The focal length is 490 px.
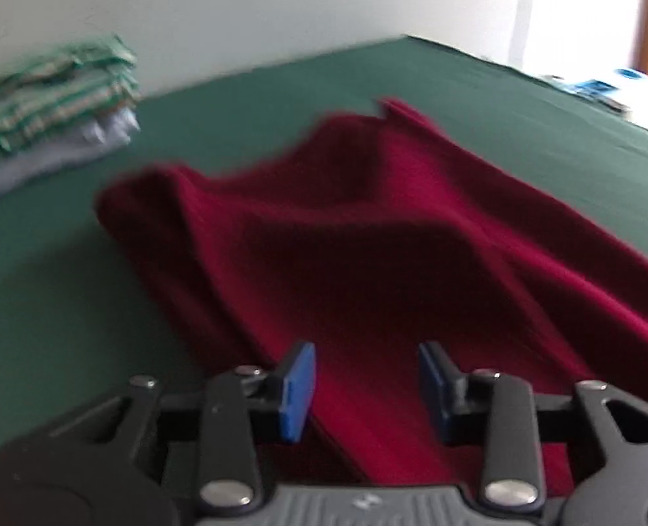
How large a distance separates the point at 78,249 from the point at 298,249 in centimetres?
17.8

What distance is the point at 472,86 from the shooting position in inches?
20.65

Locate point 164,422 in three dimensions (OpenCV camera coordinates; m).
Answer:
(-0.033, 0.033, 0.093)

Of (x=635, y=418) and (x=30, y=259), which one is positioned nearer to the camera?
(x=635, y=418)

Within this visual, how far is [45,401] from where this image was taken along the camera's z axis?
221 mm

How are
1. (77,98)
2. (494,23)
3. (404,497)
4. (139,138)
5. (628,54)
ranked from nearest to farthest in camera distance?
(404,497) < (77,98) < (139,138) < (494,23) < (628,54)

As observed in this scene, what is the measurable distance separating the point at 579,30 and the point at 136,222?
3.398 feet

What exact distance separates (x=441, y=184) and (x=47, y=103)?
0.34 metres

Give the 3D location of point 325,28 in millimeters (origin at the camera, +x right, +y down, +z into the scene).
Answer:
(-3, -324, 620)

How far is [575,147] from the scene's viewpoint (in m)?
0.40

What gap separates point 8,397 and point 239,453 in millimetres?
223

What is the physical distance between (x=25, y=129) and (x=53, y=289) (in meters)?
0.17

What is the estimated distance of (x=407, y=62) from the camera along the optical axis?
595 millimetres

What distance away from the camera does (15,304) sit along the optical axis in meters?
0.28

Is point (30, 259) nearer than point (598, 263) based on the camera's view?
No

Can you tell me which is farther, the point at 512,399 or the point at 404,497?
the point at 512,399

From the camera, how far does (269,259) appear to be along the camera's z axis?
9.72 inches

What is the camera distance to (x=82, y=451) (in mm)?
67

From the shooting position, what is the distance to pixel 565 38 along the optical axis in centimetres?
87.2

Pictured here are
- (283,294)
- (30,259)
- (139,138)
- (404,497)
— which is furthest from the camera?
(139,138)

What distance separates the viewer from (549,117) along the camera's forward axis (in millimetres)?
455

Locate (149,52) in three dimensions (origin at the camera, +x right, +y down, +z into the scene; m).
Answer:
(-0.216, -0.248, 0.522)

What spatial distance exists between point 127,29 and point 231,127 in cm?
20.4
